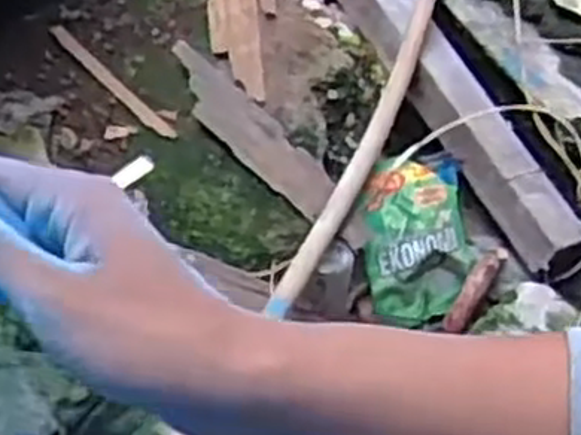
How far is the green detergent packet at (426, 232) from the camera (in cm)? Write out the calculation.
Opposite edges: (420, 158), (420, 328)
Real size ≈ 14.9 cm
Apparent size = 328 - 158 = 170 px
Focal length ≈ 1020 px
Depth = focal length × real size / apparent size = 1020 × 14.9 / 170 = 89.4 cm
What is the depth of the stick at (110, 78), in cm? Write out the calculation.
Opposite edges: (51, 29), (172, 138)
Real size ≈ 13.9 cm
Apparent size = √((172 - 51)² + (138 - 29)²) = 163 px
Depth = focal length × real size / apparent size = 1020 × 13.9 / 163 = 87.0 cm
